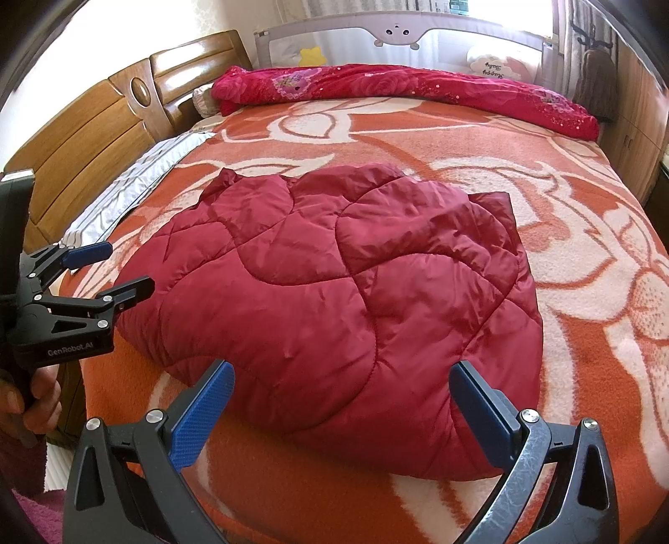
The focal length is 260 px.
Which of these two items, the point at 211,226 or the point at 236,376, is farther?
the point at 211,226

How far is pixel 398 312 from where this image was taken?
7.30 inches

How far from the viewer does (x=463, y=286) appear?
19.5cm

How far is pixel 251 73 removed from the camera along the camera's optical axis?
2.967ft

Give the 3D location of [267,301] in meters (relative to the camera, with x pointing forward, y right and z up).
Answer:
(0.193, -0.056, -0.012)

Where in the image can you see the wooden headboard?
(92, 121)

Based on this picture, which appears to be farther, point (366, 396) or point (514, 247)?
point (514, 247)

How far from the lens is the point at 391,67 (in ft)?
2.56

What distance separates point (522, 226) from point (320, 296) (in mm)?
360

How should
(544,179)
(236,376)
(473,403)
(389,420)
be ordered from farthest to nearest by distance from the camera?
(544,179) > (236,376) > (389,420) > (473,403)

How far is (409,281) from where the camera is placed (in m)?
0.20

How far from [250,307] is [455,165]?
485 millimetres

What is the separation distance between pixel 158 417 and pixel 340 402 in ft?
0.39

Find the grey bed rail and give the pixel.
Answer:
[397, 33]

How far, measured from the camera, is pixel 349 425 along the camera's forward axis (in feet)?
0.50

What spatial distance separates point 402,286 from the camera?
7.70 inches

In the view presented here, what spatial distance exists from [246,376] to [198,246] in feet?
0.54

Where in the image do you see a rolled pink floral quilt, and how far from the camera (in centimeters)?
(401,90), 74.6 centimeters

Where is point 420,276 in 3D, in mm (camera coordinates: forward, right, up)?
(197, 64, 7)

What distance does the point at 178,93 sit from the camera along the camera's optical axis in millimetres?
865
